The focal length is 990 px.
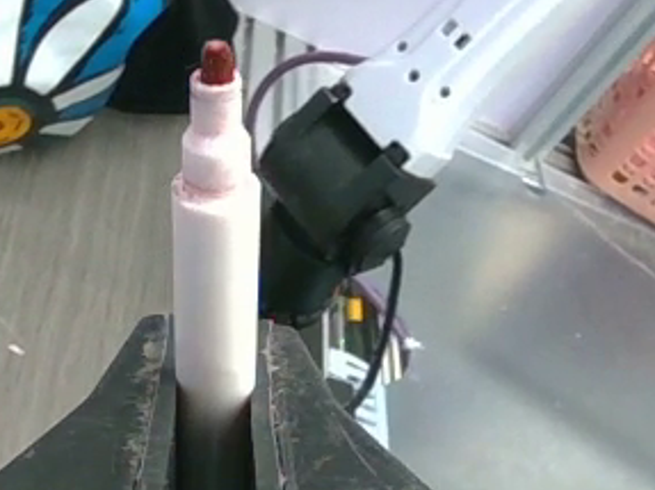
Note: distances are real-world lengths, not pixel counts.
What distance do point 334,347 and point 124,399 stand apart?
52.9 cm

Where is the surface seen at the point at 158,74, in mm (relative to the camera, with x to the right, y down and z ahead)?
(-114, -115, 655)

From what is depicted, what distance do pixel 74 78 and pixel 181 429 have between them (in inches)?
18.10

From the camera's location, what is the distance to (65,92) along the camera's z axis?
54.7 centimetres

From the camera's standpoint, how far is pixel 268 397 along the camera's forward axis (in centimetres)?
10.8

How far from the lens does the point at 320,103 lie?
530mm

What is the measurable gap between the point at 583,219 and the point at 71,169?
1.597 ft

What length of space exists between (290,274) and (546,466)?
22.4 cm

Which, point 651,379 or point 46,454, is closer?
point 46,454

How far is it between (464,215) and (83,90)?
0.37 m

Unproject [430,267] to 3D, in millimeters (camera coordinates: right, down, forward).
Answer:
(74, 17, 743)

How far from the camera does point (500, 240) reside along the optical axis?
817mm

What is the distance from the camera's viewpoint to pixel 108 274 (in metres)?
0.57

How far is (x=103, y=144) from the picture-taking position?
64.7 centimetres

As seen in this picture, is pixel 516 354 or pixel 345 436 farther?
pixel 516 354

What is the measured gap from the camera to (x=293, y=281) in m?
0.58

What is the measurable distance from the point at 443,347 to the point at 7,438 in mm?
322

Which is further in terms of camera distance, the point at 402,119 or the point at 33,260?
the point at 33,260

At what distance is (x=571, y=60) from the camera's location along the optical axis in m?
0.87

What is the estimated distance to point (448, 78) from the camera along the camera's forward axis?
19.92 inches

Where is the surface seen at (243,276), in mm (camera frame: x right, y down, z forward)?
(-9, 3, 106)

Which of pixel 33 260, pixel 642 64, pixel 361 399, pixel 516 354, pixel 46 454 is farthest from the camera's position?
pixel 642 64

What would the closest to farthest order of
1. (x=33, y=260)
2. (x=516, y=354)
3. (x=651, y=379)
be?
(x=33, y=260)
(x=516, y=354)
(x=651, y=379)
